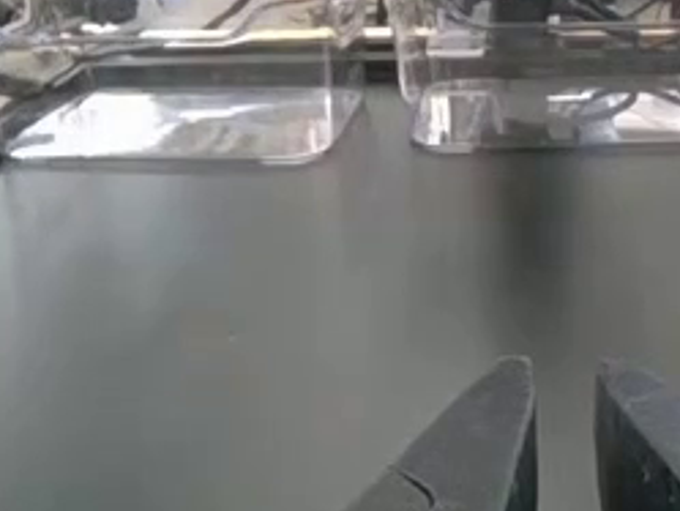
Under 1 meter from the camera, the spot at pixel (126, 168)? (yes/no) -> Yes
Looking at this photo, what's the depth of the spot at pixel (285, 255) in m? -> 0.481 meters
Guess how far the spot at pixel (135, 359) is from the lens. [m] -> 0.411 meters
